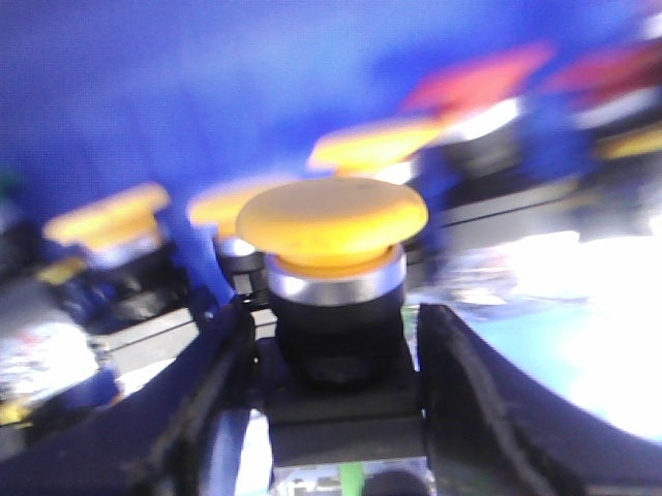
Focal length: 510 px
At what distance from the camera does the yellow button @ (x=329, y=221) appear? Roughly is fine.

About 85 millimetres

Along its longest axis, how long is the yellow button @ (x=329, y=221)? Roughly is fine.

About 34 millimetres

